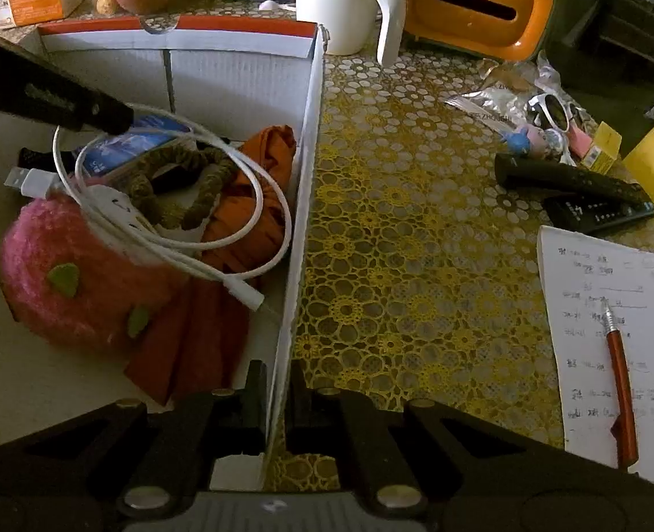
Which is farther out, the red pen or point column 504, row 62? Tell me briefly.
point column 504, row 62
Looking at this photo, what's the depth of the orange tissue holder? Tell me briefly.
Around 393 millimetres.
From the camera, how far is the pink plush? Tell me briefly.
That's 163 millimetres.
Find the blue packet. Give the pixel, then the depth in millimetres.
column 140, row 138, 253 millimetres
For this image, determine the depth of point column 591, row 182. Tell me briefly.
320 millimetres, roughly.
